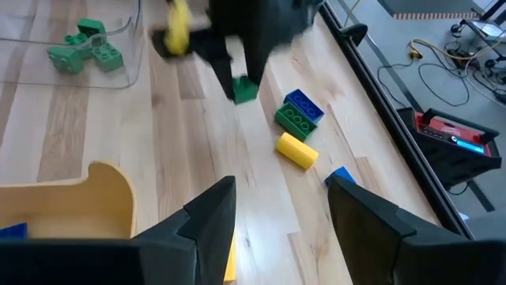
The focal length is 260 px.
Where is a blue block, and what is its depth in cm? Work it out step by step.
Location: (297, 98)
Edge pixels: (288, 94), (322, 116)
Size in pixels = sqrt((322 - 288)**2 + (116 - 94)**2) = 40 px
Actual size ~ 6.8 cm
Distance from the camera = focal length * actual size / size in pixels = 260 * 6.8 / 40 = 44.2 cm
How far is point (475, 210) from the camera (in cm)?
158.7
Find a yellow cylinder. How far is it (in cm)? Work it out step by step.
Location: (294, 149)
Edge pixels: (279, 140), (313, 162)
Size in pixels = sqrt((313 - 279)**2 + (162 - 140)**2) = 40 px
Actual size ~ 5.8 cm
Distance from the camera = focal length * actual size / size in pixels = 260 * 5.8 / 40 = 37.7 cm
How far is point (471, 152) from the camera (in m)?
1.189
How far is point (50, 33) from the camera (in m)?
0.425
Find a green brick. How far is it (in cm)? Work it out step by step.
Location: (290, 118)
Edge pixels: (280, 108), (309, 135)
Size in pixels = sqrt((309 - 280)**2 + (135 - 108)**2) = 40 px
Actual size ~ 6.5 cm
Distance from the camera = focal length * actual size / size in pixels = 260 * 6.5 / 40 = 42.2 cm
